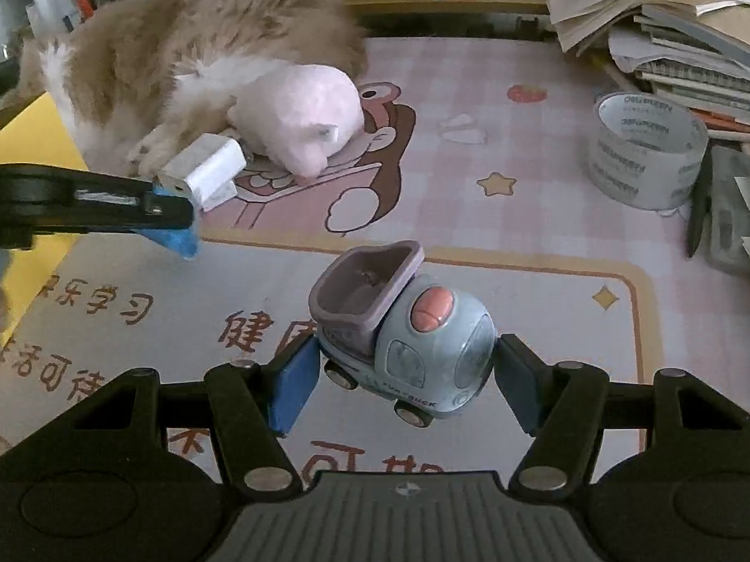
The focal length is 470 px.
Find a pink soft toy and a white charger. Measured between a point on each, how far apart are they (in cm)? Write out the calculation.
Pink soft toy: pixel (298, 114), depth ≈ 30.1 cm
White charger: pixel (204, 170), depth ≈ 30.0 cm
Gap across the image ≈ 7.6 cm
Depth gap = 30.1 - 30.0 = 0.1 cm
Straight-line distance = sqrt(gap across the image^2 + depth gap^2) = sqrt(7.6^2 + 0.1^2) = 7.6 cm
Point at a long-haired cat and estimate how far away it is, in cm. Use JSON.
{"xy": [152, 75], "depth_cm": 40.2}
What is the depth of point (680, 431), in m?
0.060
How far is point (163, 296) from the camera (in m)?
0.270
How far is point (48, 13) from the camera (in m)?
0.743
